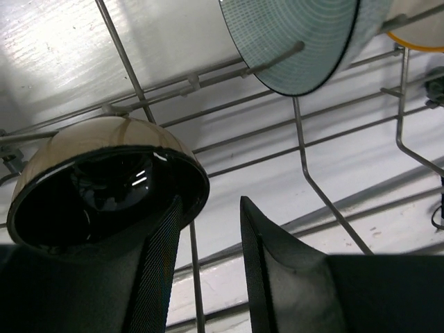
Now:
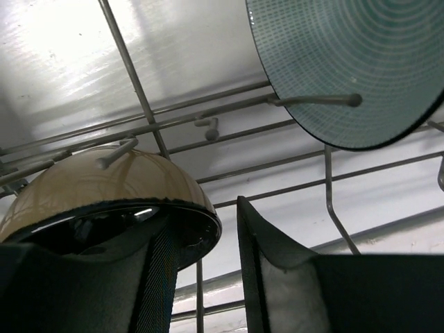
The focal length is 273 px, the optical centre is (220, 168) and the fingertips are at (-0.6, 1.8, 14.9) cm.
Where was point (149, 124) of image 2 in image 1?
[140, 101]
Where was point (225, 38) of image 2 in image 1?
[201, 26]
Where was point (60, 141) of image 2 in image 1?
[61, 121]
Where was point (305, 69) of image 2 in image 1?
[269, 43]
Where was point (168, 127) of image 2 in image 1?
[157, 103]
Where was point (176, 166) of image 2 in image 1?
[167, 131]
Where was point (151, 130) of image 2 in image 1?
[142, 105]
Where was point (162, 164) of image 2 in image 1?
[155, 128]
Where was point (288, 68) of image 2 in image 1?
[256, 43]
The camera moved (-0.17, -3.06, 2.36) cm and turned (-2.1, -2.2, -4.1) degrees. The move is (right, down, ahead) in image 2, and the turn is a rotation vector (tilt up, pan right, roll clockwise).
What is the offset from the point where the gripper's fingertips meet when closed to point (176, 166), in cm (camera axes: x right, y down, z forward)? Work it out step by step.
Match in image 1: (167, 131)
Lens distortion: small
Without the rotation = (167, 131) rotated by (2.1, 2.2, 4.1) degrees = (181, 118)
Disparity in y = 118 − 166 = -48 px
Pixels from centre = 118 − 168 = -50 px
Depth = (focal length × move down − pixels from centre × move ahead) ÷ disparity = (273 × (-3.06) − (-50) × 2.36) ÷ (-48) = (-835.38 − (-118)) ÷ (-48) = -717.38 ÷ (-48) = 14.9 cm
Right of the camera = (x − centre x) × depth ÷ focal length = (176 − 220) × 14.9 ÷ 273 = -2.4 cm
Down from the camera = (y − centre y) × depth ÷ focal length = (166 − 168) × 14.9 ÷ 273 = -0.1 cm
Offset = (right, down, depth) − fingertips = (-2.4, -0.1, 14.9) − (-0.6, 1.8, 14.9) = (-1.8, -1.9, 0.0) cm
Between the fingers? maybe
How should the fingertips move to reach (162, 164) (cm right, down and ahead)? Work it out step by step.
Match in image 1: (155, 128)
Lens distortion: small
Without the rotation = (155, 128) rotated by (2.1, 2.2, 4.1) degrees = (169, 114)
Disparity in y = 114 − 164 = -50 px
Pixels from centre = 114 − 168 = -54 px
Depth = (focal length × move down − pixels from centre × move ahead) ÷ disparity = (273 × (-3.06) − (-54) × 2.36) ÷ (-50) = (-835.38 − (-127.44)) ÷ (-50) = -707.94 ÷ (-50) = 14.2 cm
Right of the camera = (x − centre x) × depth ÷ focal length = (162 − 220) × 14.2 ÷ 273 = -3.0 cm
Down from the camera = (y − centre y) × depth ÷ focal length = (164 − 168) × 14.2 ÷ 273 = -0.2 cm
Offset = (right, down, depth) − fingertips = (-3.0, -0.2, 14.2) − (-0.6, 1.8, 14.9) = (-2.4, -2.0, -0.7) cm
Between the fingers? no
